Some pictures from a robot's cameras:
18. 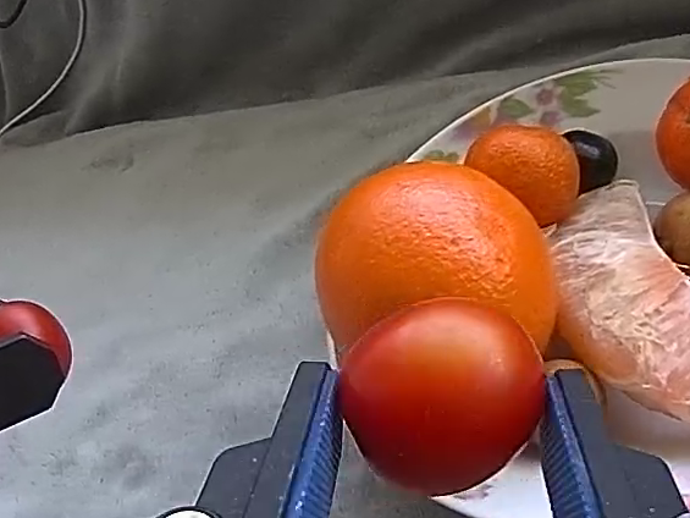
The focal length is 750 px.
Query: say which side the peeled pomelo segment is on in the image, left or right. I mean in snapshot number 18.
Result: right
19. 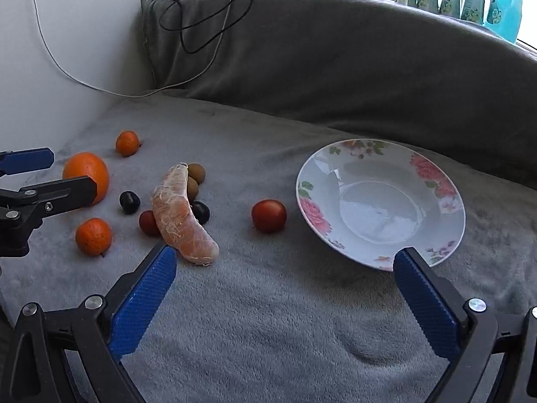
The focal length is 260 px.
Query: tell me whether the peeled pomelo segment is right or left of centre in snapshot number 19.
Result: left
